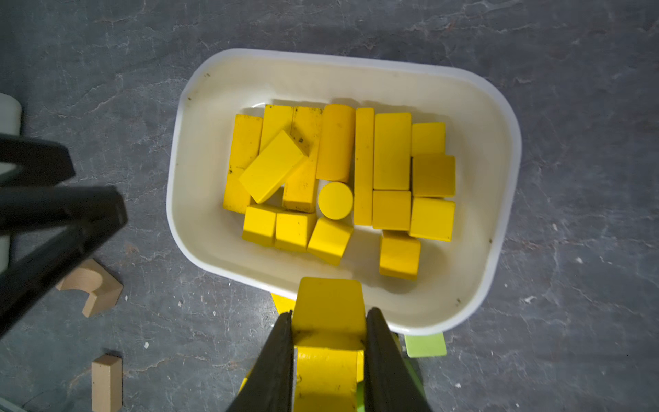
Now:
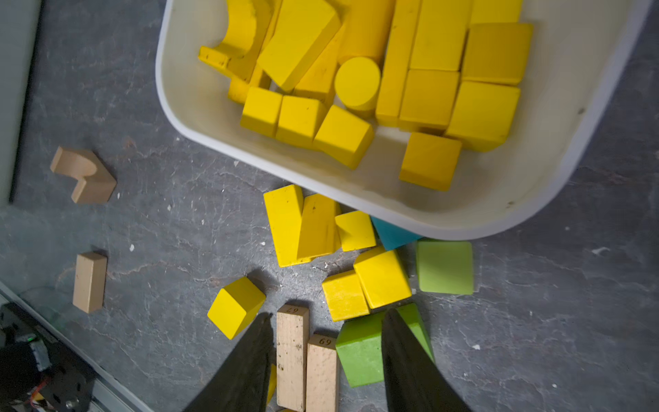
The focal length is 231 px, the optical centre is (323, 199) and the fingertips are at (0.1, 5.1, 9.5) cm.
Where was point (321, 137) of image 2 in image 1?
[313, 246]
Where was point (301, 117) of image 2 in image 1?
[294, 230]
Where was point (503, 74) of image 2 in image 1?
[442, 192]
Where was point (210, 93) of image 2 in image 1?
[209, 210]
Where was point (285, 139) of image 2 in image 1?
[282, 247]
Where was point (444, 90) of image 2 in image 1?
[402, 204]
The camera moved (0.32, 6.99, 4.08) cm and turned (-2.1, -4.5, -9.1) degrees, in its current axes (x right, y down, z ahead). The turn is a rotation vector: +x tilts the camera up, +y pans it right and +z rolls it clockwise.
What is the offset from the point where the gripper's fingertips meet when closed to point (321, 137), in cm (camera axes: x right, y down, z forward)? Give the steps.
Same point in image 1: (313, 246)
Lens distortion: small, but non-square pixels can throw off triangulation
Depth ≈ 16.2 cm
Right of the camera ≈ -0.2 cm
Down from the camera ≈ -4.0 cm
From the fingertips = (right, down, depth) - fingertips = (-0.2, -4.0, 16.2) - (0.1, 5.1, 9.5) = (-0.3, -9.1, 6.7) cm
Would closing now pinch that exact spot? no
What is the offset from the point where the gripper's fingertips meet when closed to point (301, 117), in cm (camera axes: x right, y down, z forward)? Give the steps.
Same point in image 1: (294, 230)
Lens distortion: small, but non-square pixels can throw off triangulation
Depth ≈ 16.6 cm
Right of the camera ≈ -1.6 cm
Down from the camera ≈ -5.4 cm
From the fingertips = (right, down, depth) - fingertips = (-1.6, -5.4, 16.6) - (0.1, 5.1, 9.5) = (-1.7, -10.5, 7.1) cm
Would closing now pinch that exact spot? no
